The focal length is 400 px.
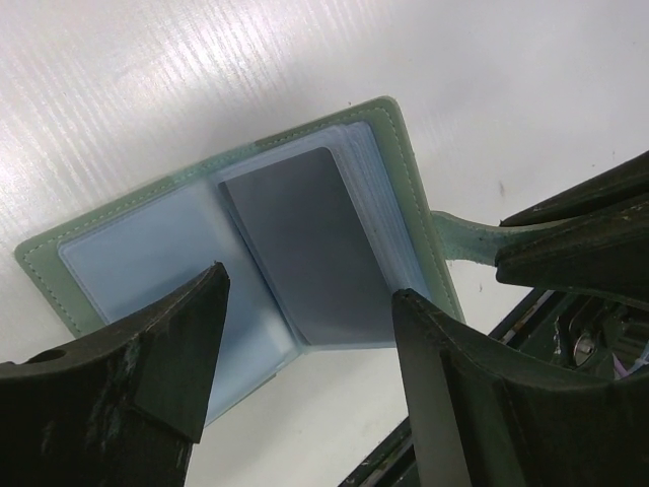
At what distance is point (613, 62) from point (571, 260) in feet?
0.96

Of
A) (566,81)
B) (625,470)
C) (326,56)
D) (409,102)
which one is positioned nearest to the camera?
(625,470)

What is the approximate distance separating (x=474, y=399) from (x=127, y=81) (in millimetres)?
154

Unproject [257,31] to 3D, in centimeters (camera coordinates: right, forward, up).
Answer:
(-3.0, 16.7, 9.2)

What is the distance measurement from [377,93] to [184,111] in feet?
0.32

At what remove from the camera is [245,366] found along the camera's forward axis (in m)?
0.18

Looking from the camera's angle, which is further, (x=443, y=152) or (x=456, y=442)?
(x=443, y=152)

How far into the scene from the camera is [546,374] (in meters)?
0.07

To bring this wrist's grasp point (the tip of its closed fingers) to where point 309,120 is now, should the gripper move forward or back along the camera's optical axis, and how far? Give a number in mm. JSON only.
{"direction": "forward", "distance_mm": 35}

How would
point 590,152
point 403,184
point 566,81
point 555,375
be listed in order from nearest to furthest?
point 555,375
point 403,184
point 566,81
point 590,152

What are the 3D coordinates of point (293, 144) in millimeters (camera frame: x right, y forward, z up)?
(-11, 135, 35)

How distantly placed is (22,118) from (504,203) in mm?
257

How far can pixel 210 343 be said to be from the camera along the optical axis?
12.7 cm

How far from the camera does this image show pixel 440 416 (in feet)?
0.30

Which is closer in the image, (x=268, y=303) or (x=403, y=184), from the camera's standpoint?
(x=403, y=184)

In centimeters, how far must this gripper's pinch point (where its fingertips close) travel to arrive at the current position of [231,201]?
5.3

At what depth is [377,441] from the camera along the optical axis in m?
0.24

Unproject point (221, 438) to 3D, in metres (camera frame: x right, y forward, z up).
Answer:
(-0.049, 0.185, -0.089)

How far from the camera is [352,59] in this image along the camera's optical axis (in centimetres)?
19.2

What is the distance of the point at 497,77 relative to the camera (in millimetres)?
244

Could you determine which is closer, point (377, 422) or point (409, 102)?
point (409, 102)

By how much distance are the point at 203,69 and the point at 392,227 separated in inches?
3.93

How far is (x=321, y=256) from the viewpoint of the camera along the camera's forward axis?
153 mm

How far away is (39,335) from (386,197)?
13.4 centimetres

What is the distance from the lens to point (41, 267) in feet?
0.46

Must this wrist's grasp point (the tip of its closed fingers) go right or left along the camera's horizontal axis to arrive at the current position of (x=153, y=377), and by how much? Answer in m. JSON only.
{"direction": "left", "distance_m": 0.032}

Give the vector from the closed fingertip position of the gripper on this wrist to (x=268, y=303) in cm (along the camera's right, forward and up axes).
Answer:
(-2.1, 3.6, -0.7)
